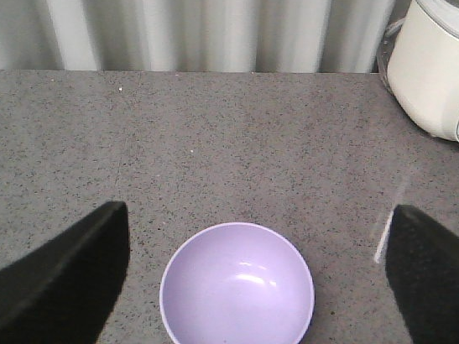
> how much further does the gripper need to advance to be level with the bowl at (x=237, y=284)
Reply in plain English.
For the fingertips to be even with the bowl at (x=237, y=284), the arm must advance 22.9 cm.
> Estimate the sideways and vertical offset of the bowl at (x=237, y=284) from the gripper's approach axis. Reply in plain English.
Aligning the claw with the bowl at (x=237, y=284) in gripper coordinates takes 2.1 cm to the left and 21.9 cm down.
